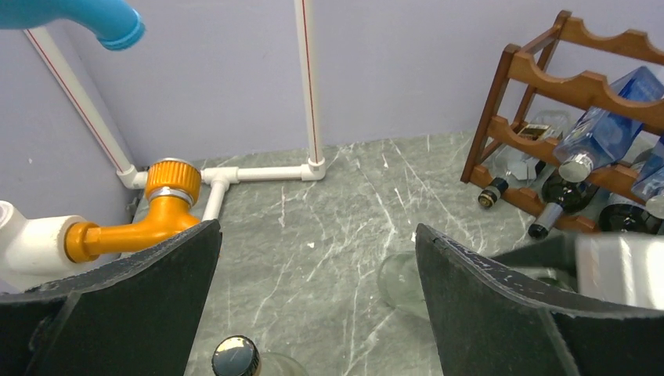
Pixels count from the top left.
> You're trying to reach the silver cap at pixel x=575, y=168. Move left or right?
Right
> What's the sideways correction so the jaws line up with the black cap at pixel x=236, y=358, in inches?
Left 2.1 in
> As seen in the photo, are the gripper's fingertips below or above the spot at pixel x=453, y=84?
Below
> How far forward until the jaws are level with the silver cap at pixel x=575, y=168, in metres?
~0.224 m
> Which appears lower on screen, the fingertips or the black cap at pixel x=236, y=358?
The black cap at pixel x=236, y=358
